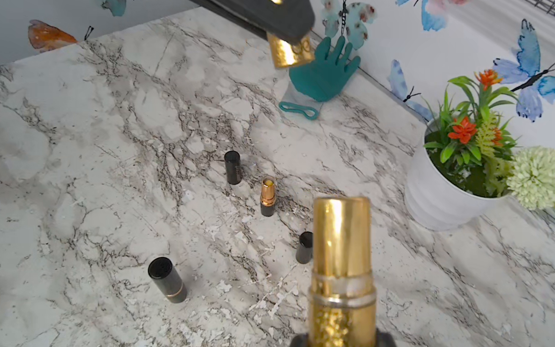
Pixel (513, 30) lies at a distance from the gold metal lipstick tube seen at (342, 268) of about five hundred five millimetres.
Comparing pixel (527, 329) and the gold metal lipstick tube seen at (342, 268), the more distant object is pixel (527, 329).
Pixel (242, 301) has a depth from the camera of three hundred fifty-six millimetres.
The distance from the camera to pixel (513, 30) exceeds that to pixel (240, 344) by sixty-four millimetres.
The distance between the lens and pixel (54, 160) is four hundred fifty-one millimetres.
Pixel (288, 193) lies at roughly four hundred thirty-eight millimetres from the camera.
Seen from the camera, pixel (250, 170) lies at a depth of four hundred fifty-six millimetres.
